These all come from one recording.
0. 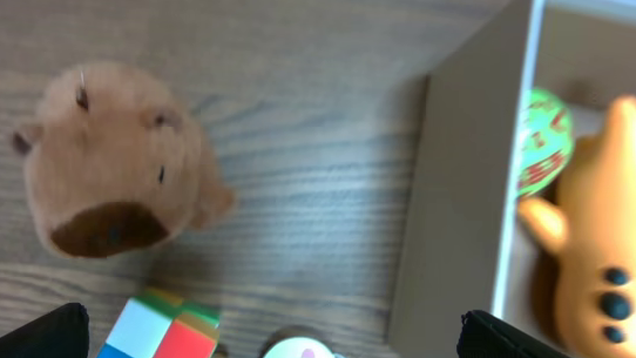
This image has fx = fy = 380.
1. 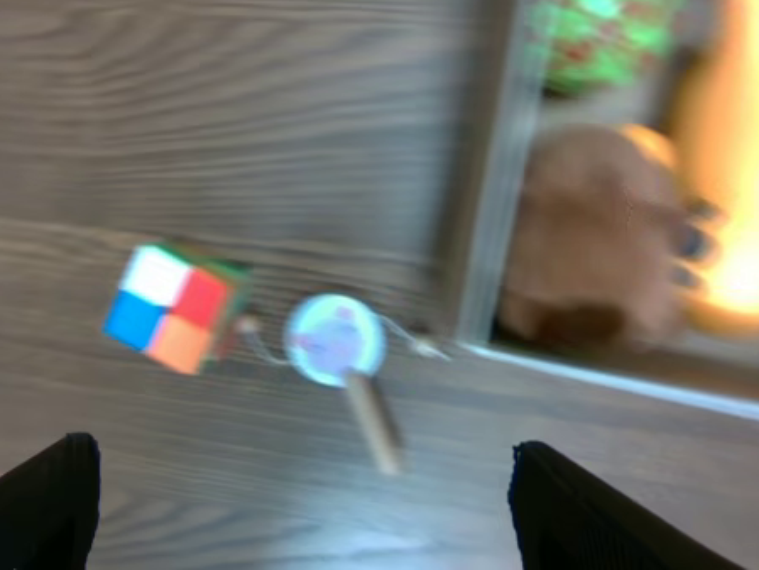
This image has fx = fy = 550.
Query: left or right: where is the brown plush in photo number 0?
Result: left
